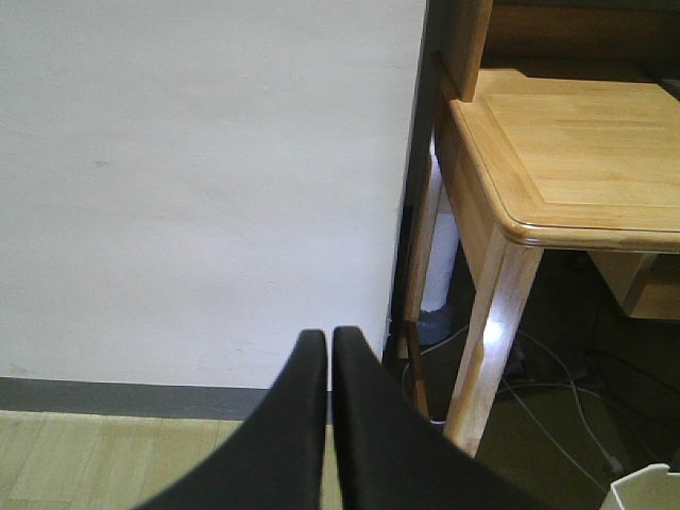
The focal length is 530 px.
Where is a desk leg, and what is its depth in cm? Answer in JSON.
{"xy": [508, 271], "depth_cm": 53.7}
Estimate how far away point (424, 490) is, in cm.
6.1
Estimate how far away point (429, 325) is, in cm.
134.2
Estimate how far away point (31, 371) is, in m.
1.09
